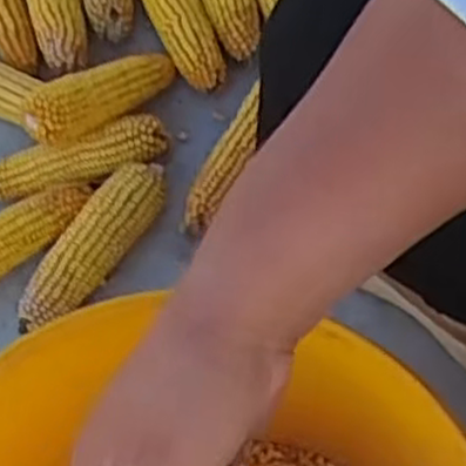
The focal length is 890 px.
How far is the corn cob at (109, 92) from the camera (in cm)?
78.6
